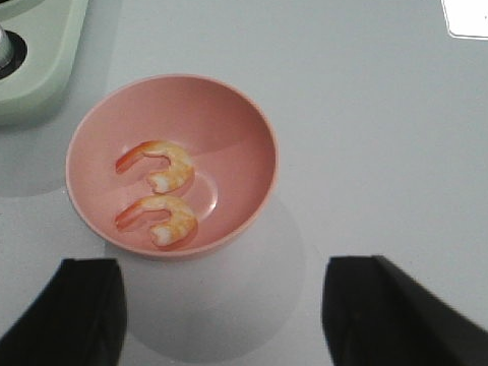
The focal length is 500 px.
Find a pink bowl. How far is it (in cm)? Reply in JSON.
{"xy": [193, 111], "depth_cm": 36.8}
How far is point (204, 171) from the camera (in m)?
0.368
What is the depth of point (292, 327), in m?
0.319
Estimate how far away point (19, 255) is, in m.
0.349
